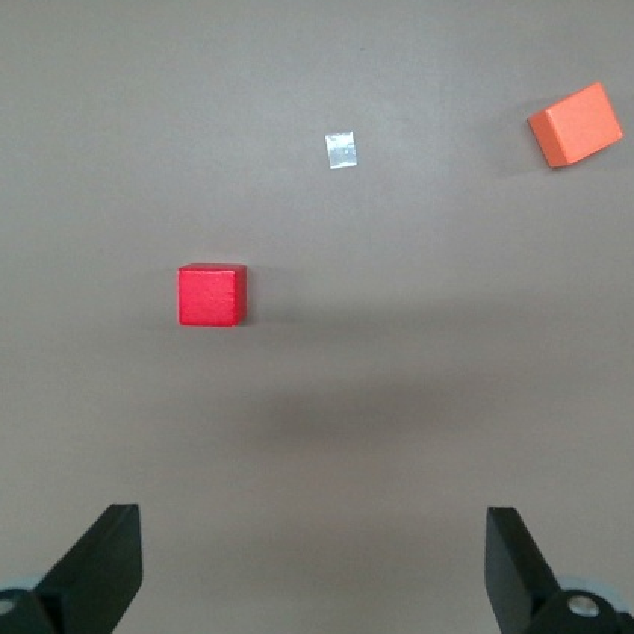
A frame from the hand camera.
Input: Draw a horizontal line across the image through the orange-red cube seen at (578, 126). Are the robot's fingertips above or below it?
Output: In the image, the robot's fingertips are below the orange-red cube seen at (578, 126).
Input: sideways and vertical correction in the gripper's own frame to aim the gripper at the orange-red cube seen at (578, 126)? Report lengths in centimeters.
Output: Move 18.9 centimeters right and 17.2 centimeters up.
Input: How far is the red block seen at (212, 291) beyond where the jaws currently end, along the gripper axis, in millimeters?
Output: It's 318 millimeters.
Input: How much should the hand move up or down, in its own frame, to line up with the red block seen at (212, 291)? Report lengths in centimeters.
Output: You'd move 4.0 centimeters up.
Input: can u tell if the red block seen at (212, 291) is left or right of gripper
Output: For the red block seen at (212, 291), it's left.
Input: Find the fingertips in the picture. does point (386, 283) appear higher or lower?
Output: In the picture, point (386, 283) appears higher than the fingertips.
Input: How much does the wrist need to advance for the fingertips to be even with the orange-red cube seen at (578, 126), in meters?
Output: Roughly 0.315 meters ahead of the tips.
